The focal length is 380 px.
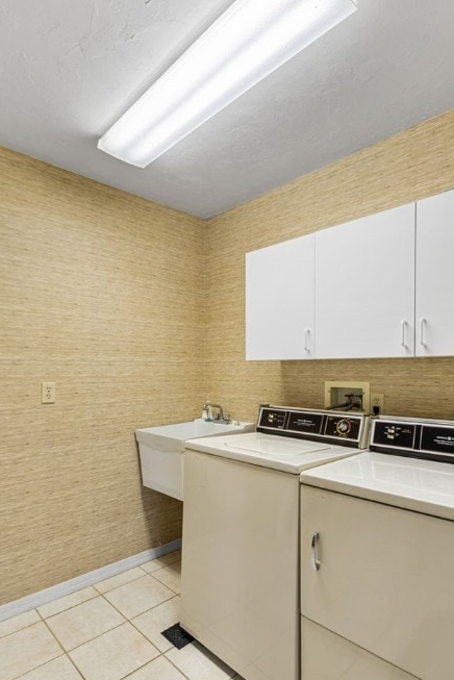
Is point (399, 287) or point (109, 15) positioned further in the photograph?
point (399, 287)

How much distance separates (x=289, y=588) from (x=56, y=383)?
1.63 metres

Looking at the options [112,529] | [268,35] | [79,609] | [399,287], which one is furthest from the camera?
[112,529]

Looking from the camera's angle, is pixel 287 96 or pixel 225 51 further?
pixel 287 96

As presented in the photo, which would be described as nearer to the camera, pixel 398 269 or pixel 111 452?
pixel 398 269

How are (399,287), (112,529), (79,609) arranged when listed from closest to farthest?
(399,287) → (79,609) → (112,529)

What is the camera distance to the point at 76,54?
150 cm

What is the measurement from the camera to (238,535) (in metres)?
1.56

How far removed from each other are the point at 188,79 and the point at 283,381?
164cm

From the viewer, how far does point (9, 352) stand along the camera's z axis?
6.76 ft

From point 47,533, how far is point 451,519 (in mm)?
2078

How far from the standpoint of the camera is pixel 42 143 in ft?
6.73

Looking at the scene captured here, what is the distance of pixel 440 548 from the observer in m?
1.02

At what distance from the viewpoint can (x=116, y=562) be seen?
7.92 feet

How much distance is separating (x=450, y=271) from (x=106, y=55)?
5.08 feet

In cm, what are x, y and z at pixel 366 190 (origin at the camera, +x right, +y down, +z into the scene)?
(75, -80, 207)

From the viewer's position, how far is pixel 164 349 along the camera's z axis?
9.13 feet

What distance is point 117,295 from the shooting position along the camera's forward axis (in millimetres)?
2542

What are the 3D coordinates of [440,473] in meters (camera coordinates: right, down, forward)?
(0.77, 0.48, 1.34)

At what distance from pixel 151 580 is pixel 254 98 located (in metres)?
2.70

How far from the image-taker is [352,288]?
5.81 feet

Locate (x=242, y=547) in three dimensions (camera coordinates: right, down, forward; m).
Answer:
(0.06, 0.86, 1.55)

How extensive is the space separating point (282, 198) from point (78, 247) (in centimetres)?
133
